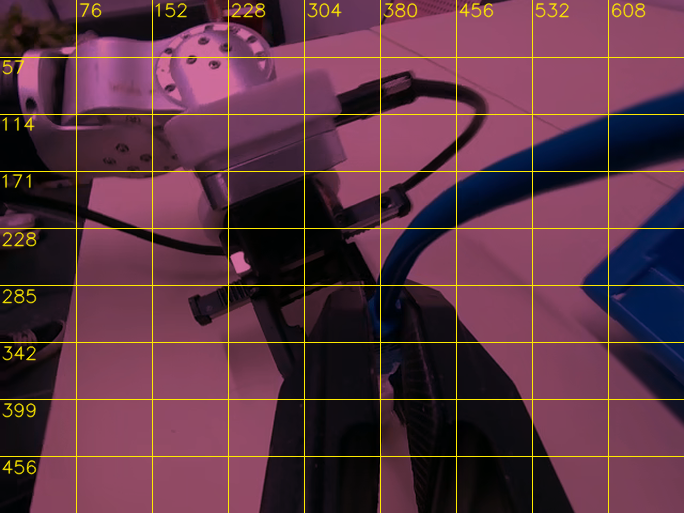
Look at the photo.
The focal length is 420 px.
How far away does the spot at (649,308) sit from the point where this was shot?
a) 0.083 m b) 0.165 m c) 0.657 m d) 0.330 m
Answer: b) 0.165 m
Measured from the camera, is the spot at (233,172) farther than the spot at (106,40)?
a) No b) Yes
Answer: a) No
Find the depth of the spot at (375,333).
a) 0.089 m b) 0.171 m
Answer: a) 0.089 m
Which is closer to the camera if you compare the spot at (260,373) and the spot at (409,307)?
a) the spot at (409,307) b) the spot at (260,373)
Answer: a) the spot at (409,307)
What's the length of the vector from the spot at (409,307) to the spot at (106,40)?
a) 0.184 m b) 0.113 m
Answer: a) 0.184 m
